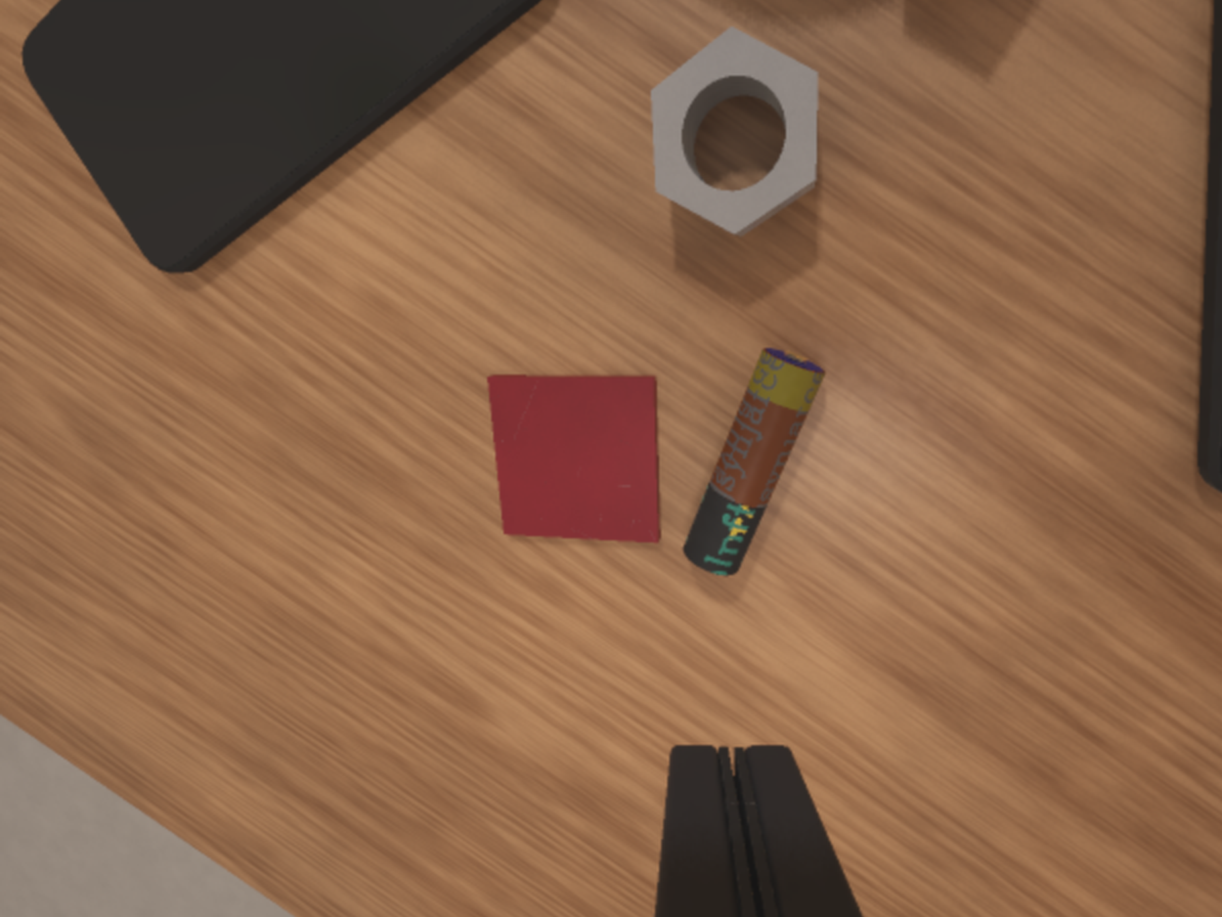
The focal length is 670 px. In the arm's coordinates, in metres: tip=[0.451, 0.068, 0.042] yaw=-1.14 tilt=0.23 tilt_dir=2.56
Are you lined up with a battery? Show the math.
Battery: at (752, 459)
Where the gripper would land: (766, 501)
Offset right in the picture ≈ -0.003 m
Offset up in the picture ≈ 0.019 m
Picture right, in the arm's axes = (cos(yaw), sin(yaw)) = (cos(-1.14), sin(-1.14)) = (0.418, -0.909)
Picture up, in the arm's axes = (-sin(yaw), cos(yaw)) = (0.909, 0.418)
Move = offset right × picture right + offset up × picture up = -0.003 × (0.418, -0.909) + 0.019 × (0.909, 0.418) = (0.016, 0.011) m
Goal = tip + move = (0.451, 0.068) + (0.016, 0.011) = (0.467, 0.079) m
Length of the move = √(0.016² + 0.011²) = 0.019 m
Lined up (within 0.02 m)? 0.019 < 0.02, so yes
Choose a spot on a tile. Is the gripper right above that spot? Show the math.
Tile: at (578, 455)
Where the gripper would land: (766, 501)
Offset right in the picture ≈ -0.058 m
Offset up in the picture ≈ 0.013 m
Picture right, in the arm's axes = (cos(yaw), sin(yaw)) = (cos(-1.14), sin(-1.14)) = (0.418, -0.909)
Picture up, in the arm's axes = (-sin(yaw), cos(yaw)) = (0.909, 0.418)
Move = offset right × picture right + offset up × picture up = -0.058 × (0.418, -0.909) + 0.013 × (0.909, 0.418) = (-0.012, 0.058) m
Goal = tip + move = (0.451, 0.068) + (-0.012, 0.058) = (0.439, 0.126) m
Length of the move = √((-0.012)² + 0.058²) = 0.059 m
Lined up (within 0.02 m)? 0.059 ≥ 0.02, so no
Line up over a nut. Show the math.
Nut: at (715, 84)
Where the gripper would land: (766, 501)
Offset right in the picture ≈ -0.016 m
Offset up in the picture ≈ 0.111 m
Picture right, in the arm's axes = (cos(yaw), sin(yaw)) = (cos(-1.14), sin(-1.14)) = (0.418, -0.909)
Picture up, in the arm's axes = (-sin(yaw), cos(yaw)) = (0.909, 0.418)
Move = offset right × picture right + offset up × picture up = -0.016 × (0.418, -0.909) + 0.111 × (0.909, 0.418) = (0.094, 0.061) m
Goal = tip + move = (0.451, 0.068) + (0.094, 0.061) = (0.545, 0.129) m
Length of the move = √(0.094² + 0.061²) = 0.112 m
Lined up already (within 0.02 m)? 0.112 ≥ 0.02, so no
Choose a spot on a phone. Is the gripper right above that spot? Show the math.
Phone: at (242, 89)
Where the gripper would land: (766, 501)
Offset right in the picture ≈ -0.152 m
Offset up in the picture ≈ 0.117 m
Picture right, in the arm's axes = (cos(yaw), sin(yaw)) = (cos(-1.14), sin(-1.14)) = (0.418, -0.909)
Picture up, in the arm's axes = (-sin(yaw), cos(yaw)) = (0.909, 0.418)
Move = offset right × picture right + offset up × picture up = -0.152 × (0.418, -0.909) + 0.117 × (0.909, 0.418) = (0.043, 0.187) m
Goal = tip + move = (0.451, 0.068) + (0.043, 0.187) = (0.494, 0.255) m
Length of the move = √(0.043² + 0.187²) = 0.192 m
Lined up (within 0.02 m)? 0.192 ≥ 0.02, so no
